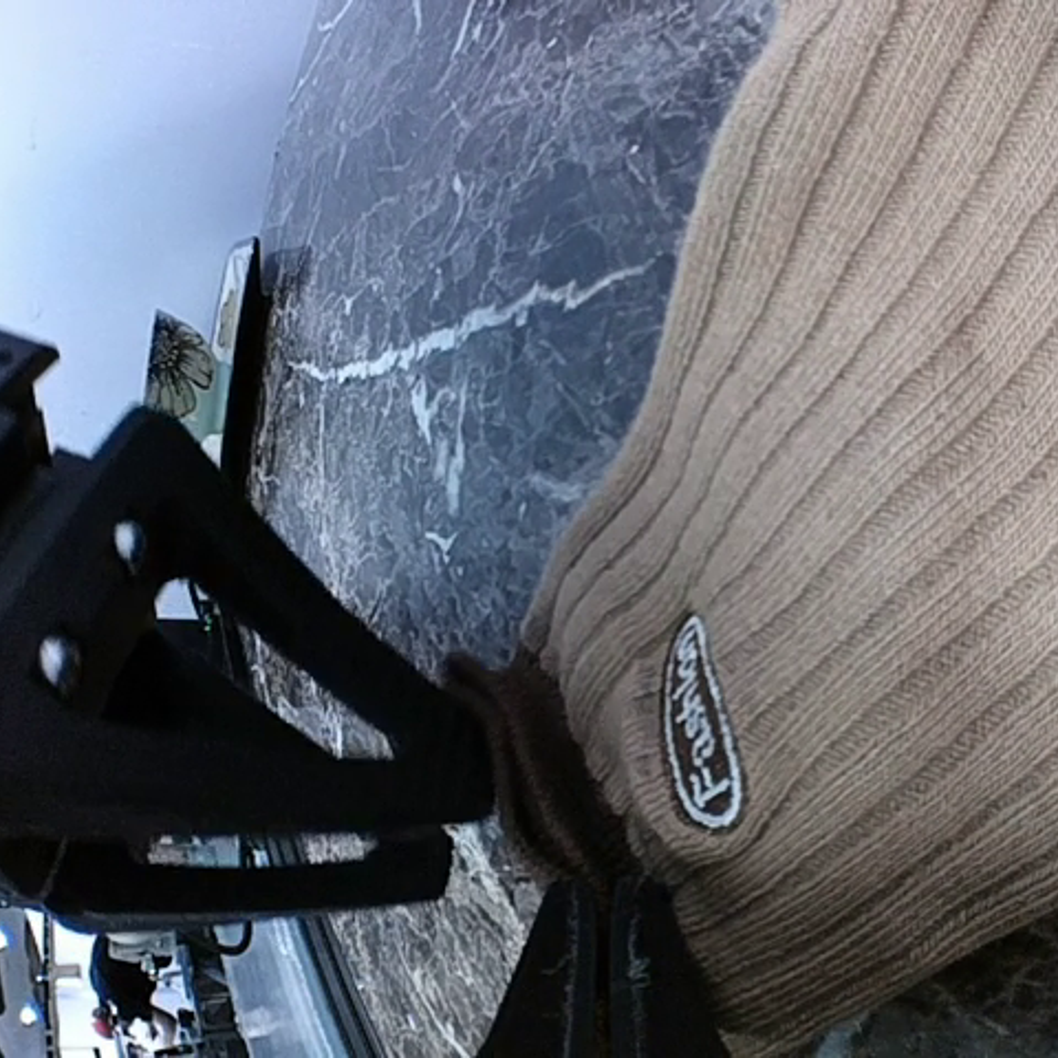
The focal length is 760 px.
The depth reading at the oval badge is 0.080m.
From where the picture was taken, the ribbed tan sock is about 0.060m away.
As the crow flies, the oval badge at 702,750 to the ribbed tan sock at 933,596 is 0.032m.
